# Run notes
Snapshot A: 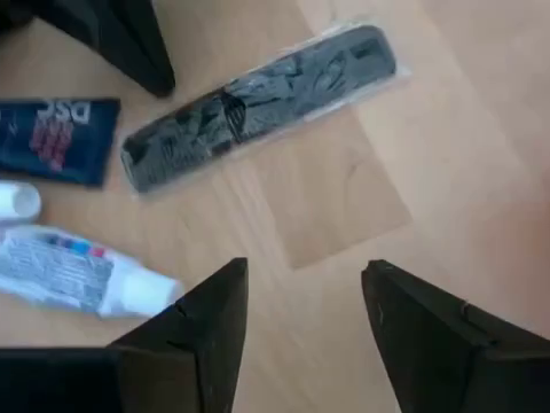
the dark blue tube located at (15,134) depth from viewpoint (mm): 167
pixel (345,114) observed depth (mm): 152
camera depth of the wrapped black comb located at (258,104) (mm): 161
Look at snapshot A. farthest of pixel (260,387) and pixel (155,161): pixel (155,161)
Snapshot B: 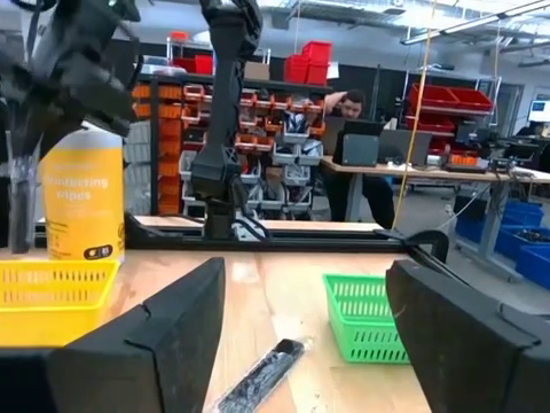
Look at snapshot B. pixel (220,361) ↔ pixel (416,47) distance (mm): 5143
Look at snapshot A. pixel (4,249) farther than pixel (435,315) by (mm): 77
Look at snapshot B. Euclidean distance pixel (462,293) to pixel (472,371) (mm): 17
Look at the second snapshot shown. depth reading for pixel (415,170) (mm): 2341
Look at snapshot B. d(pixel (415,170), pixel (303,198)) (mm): 723
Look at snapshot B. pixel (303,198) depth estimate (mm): 2369
